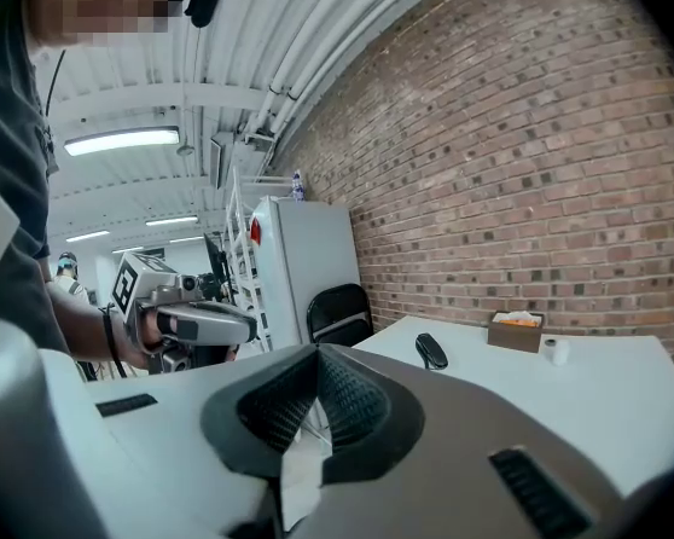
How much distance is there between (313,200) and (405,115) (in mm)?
1085

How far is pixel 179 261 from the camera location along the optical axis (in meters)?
4.000

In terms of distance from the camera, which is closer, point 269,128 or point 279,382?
point 279,382

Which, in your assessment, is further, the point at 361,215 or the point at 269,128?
the point at 269,128

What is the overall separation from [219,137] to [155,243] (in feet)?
13.616

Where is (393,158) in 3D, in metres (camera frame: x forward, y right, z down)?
(0.929, 0.334, -0.631)

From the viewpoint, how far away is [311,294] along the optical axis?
3.323 feet

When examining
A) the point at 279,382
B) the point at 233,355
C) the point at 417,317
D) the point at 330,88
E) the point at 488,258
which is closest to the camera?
the point at 279,382

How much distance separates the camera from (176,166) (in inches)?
81.49

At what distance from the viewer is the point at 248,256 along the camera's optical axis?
130.6 centimetres

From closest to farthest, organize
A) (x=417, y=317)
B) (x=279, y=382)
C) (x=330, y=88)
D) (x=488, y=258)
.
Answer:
1. (x=279, y=382)
2. (x=488, y=258)
3. (x=417, y=317)
4. (x=330, y=88)

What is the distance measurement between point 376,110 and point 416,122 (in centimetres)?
32.3

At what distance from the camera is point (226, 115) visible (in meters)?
1.483

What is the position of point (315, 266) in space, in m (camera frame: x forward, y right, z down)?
(1.039, -0.122, -0.017)

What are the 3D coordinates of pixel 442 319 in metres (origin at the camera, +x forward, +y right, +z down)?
(0.901, 0.565, 0.271)

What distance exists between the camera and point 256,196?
5.326 feet

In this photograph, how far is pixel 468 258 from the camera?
0.751 meters

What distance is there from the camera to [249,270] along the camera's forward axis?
4.309 ft

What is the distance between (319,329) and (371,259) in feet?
1.900

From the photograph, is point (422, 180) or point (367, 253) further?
point (367, 253)

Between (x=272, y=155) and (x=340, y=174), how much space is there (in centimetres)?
135.6

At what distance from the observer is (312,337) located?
37.21 inches

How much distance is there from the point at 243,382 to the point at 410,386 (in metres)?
0.068
